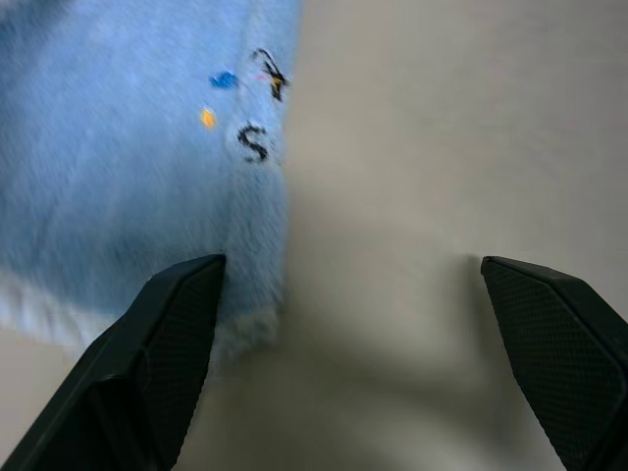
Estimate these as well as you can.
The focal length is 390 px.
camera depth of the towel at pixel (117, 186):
10.9 centimetres
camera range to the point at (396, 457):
9.1 centimetres
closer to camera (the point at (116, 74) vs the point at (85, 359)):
The point at (85, 359)
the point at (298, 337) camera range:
10.1 centimetres
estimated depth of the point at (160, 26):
13.7 centimetres
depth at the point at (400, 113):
13.0 centimetres
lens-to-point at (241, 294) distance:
9.8 centimetres
